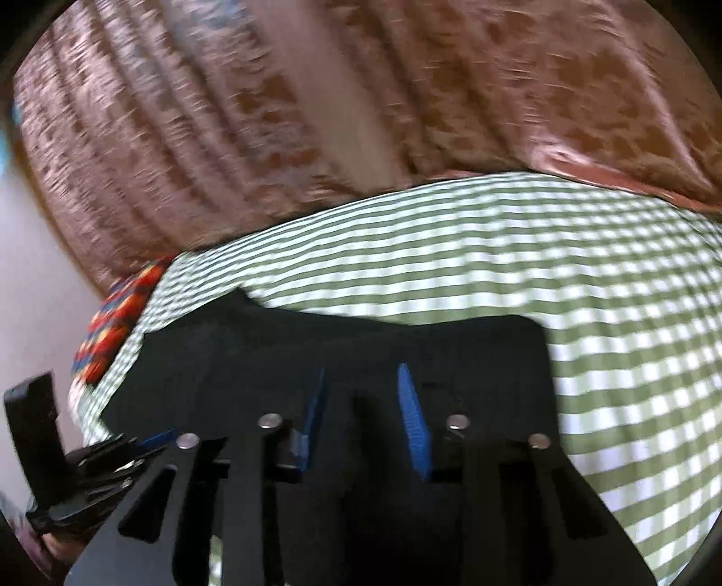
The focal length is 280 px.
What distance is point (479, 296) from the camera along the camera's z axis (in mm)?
226

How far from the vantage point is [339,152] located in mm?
394

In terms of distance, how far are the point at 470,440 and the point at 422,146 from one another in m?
0.425

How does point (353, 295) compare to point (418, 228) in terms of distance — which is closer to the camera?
point (353, 295)

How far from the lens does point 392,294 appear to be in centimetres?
26.8

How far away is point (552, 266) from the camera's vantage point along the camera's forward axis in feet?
0.710

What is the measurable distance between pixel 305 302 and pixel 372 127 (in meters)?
0.272

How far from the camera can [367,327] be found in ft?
0.763

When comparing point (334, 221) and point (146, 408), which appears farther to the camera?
point (334, 221)

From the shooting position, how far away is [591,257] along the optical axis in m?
0.203

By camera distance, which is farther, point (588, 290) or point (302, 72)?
point (302, 72)

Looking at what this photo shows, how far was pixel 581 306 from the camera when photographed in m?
0.174

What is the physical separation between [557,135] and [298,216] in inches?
18.89

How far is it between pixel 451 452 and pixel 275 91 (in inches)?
17.96

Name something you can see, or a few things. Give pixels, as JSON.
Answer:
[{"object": "black pants", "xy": [451, 351]}, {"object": "checked cloth", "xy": [609, 315]}]

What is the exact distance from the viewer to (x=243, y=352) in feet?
0.858

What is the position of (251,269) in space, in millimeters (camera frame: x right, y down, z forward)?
(-176, -53, 422)

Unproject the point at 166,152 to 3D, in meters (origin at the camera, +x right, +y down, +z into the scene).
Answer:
(-0.392, -0.304, 0.397)
